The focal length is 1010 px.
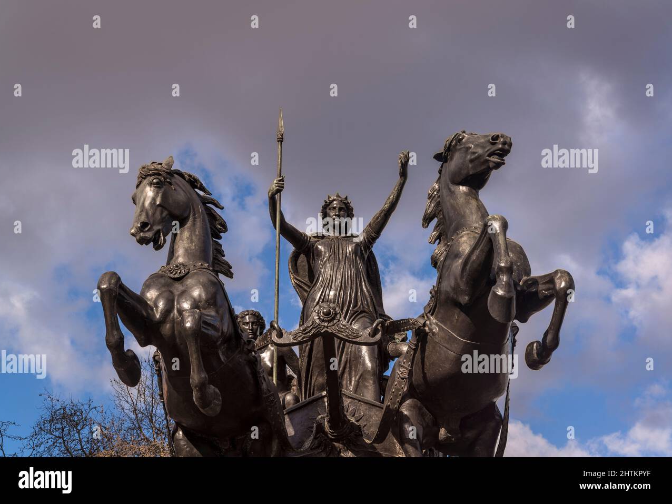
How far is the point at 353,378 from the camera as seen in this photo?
11.1 meters

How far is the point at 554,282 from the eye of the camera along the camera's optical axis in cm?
925

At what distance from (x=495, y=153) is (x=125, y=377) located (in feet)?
13.9

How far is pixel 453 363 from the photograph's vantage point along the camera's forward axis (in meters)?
9.85

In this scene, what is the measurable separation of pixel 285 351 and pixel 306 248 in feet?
4.24

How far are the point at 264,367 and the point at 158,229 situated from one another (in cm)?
231

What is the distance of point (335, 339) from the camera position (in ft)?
34.0

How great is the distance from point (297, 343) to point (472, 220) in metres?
2.17

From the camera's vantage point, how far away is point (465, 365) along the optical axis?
9.81 m

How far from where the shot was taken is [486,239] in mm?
9205

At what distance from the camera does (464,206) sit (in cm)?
1021

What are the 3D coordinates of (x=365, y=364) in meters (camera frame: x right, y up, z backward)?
(0.33, -1.24, -11.15)

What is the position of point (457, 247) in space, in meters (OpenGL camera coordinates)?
(1.18, 0.04, -9.78)

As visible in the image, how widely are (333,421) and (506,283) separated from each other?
242 cm

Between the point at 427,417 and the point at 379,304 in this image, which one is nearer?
the point at 427,417

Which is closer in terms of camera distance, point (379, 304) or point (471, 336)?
point (471, 336)

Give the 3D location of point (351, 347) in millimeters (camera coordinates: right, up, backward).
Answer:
(166, -1057, -11203)

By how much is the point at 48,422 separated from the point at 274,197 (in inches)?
503

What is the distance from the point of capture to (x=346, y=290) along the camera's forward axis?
38.5 ft

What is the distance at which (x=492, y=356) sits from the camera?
9.80 m
